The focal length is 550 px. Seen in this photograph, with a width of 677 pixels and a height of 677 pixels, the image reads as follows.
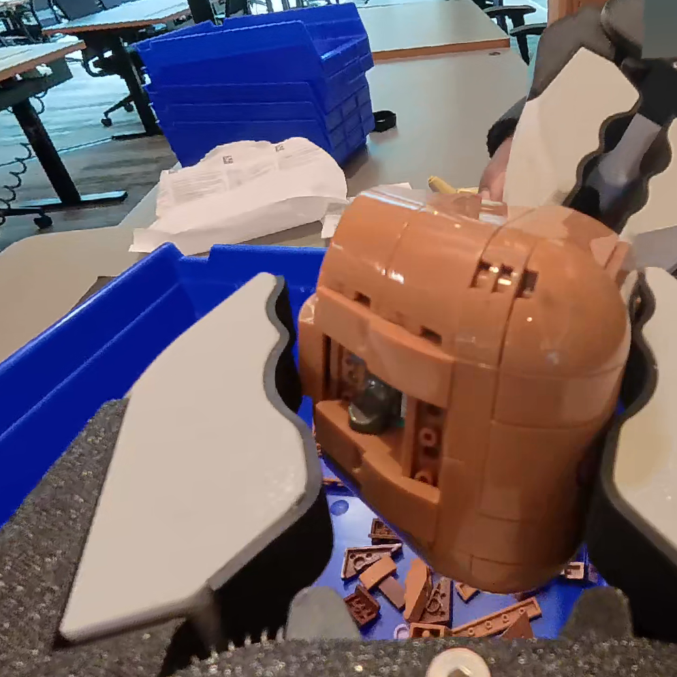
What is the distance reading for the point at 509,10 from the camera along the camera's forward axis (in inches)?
85.18

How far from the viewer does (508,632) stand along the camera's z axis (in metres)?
0.231

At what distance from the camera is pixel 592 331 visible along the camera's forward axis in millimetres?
71

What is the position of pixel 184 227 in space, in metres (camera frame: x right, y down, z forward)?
(-0.145, -0.114, 0.593)

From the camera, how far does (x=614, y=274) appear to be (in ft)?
0.266

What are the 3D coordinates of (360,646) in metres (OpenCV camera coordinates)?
(0.003, 0.030, 0.056)

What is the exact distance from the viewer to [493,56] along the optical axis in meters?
1.493

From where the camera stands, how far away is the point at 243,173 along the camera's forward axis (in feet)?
2.273

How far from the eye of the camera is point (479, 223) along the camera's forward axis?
0.083 meters

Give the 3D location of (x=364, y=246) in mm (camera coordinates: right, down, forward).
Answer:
(5, -16, 94)

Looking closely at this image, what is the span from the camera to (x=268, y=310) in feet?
0.374

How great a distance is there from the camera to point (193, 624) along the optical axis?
6.7 cm
